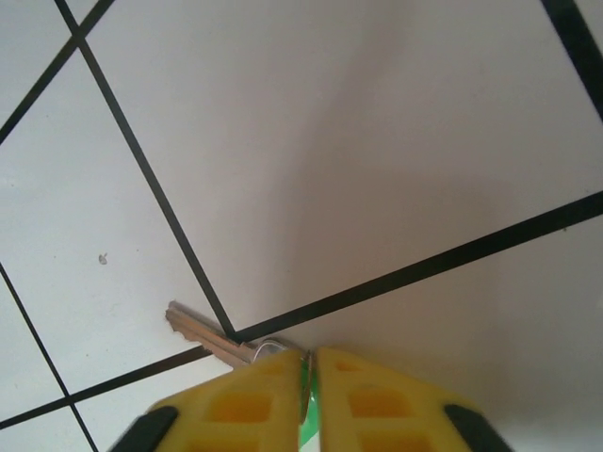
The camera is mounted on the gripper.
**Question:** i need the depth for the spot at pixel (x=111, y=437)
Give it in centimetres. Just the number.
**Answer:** 14.9

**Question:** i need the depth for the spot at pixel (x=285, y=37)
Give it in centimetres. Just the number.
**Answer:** 8.3

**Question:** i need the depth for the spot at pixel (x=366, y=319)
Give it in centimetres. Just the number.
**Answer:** 8.9

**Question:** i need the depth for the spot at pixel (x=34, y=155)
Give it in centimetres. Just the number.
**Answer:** 13.0

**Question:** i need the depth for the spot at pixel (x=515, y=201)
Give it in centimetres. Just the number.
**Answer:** 7.1

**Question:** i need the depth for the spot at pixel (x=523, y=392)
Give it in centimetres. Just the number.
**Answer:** 7.8

